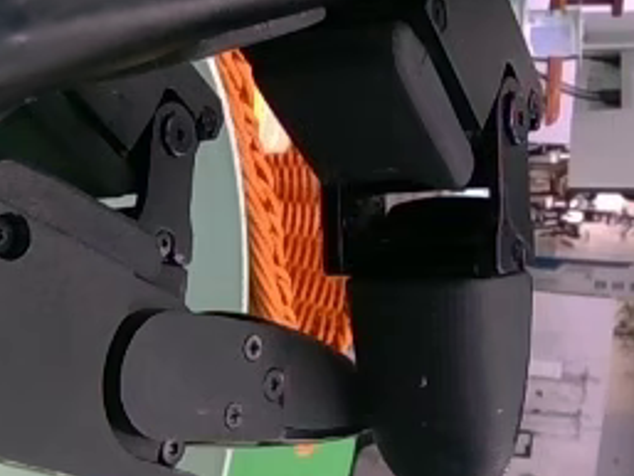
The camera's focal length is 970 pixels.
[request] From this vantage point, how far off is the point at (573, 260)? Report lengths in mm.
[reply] Around 5610 millimetres.
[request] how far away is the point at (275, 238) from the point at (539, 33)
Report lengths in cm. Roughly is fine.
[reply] I'd say 76 centimetres.
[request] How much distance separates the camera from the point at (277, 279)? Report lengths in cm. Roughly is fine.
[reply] The depth is 38 centimetres.
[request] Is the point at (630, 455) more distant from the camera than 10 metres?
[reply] no
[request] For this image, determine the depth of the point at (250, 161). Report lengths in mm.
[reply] The point at (250, 161) sits about 344 millimetres away.
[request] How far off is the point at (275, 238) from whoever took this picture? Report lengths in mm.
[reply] About 375 millimetres from the camera.
